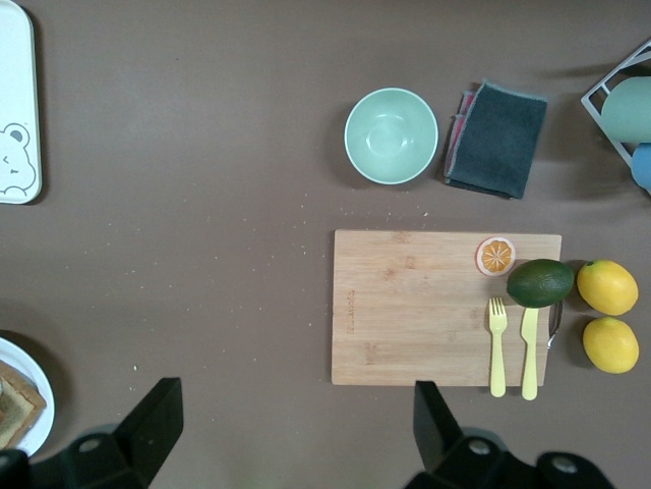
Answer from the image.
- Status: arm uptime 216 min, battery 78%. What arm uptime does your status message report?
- The reported arm uptime is 216 min.
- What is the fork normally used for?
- It is normally used for picking up food to eat.
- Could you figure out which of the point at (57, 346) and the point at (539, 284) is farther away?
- The point at (57, 346).
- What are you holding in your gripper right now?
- Nothing
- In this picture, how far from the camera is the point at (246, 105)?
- Approx. 545 millimeters.
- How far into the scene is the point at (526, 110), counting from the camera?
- Approx. 533 millimeters.
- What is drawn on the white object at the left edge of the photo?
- It has a simple outline drawing of a bear on it.
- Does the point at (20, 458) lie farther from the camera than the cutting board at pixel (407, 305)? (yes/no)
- No.
